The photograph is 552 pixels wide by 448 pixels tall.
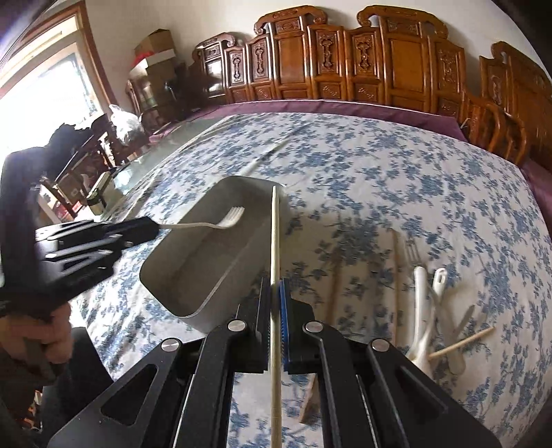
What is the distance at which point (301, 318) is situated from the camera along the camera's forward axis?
0.087 metres

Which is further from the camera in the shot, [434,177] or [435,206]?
[434,177]

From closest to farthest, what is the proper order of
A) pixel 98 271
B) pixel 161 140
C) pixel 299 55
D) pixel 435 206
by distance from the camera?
pixel 98 271, pixel 435 206, pixel 161 140, pixel 299 55

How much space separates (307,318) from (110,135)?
1.645 metres

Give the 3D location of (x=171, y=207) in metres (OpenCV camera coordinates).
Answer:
(-0.213, -0.052, 0.400)

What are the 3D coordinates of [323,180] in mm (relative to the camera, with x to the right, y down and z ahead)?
(84, -91, 353)

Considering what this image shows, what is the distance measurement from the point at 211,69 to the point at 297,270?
1853mm

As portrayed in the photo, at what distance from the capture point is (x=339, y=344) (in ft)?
0.221

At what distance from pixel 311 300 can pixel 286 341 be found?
0.509 ft

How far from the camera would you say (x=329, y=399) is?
0.145 ft

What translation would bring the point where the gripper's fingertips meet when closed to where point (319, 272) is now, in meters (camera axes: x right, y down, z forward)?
(0.051, 0.010, 0.113)

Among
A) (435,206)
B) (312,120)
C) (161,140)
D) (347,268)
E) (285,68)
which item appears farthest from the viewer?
(285,68)

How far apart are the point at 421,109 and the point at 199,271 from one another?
1249mm

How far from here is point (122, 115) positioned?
4.418 ft

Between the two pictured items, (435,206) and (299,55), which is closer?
(435,206)

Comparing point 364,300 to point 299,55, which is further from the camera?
point 299,55

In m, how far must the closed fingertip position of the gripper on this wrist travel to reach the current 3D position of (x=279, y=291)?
0.017

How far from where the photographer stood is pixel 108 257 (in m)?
0.113

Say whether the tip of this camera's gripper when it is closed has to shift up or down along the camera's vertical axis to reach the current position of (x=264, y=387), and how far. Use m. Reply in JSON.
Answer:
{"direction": "down", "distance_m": 0.115}

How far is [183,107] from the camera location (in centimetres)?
147.2

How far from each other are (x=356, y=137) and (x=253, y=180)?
0.993 feet

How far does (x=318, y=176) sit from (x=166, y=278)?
29.8 centimetres

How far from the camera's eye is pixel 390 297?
0.201 m

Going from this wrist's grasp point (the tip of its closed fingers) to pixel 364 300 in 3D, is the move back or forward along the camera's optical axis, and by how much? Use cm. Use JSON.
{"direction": "forward", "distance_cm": 7.8}

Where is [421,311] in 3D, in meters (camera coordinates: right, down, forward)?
(0.159, 0.085, 0.178)

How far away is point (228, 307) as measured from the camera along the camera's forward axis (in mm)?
220

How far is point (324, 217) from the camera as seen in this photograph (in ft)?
0.971
